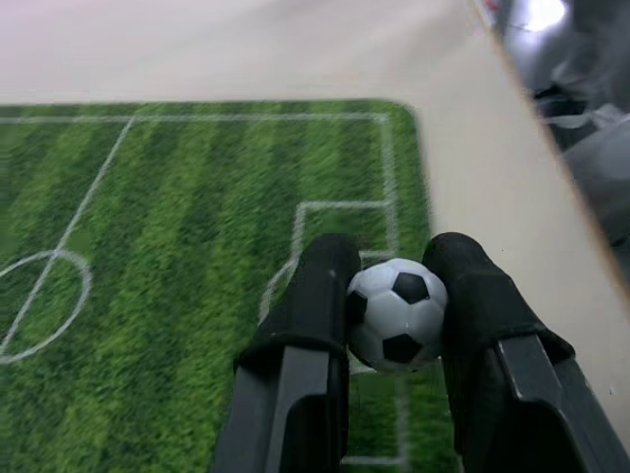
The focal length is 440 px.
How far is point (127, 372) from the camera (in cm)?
11.3
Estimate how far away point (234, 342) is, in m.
0.117
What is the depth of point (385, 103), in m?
0.186
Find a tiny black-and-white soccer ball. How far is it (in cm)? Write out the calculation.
Location: (397, 299)
Opposite edges: (391, 370), (400, 259)
Size in the image = √((400 - 391)² + (370 - 259)²) = 111 px
Actual size ≈ 2.1 cm
Depth = focal length · actual size / size in the image = 440 · 2.1 / 111 = 8.3 cm
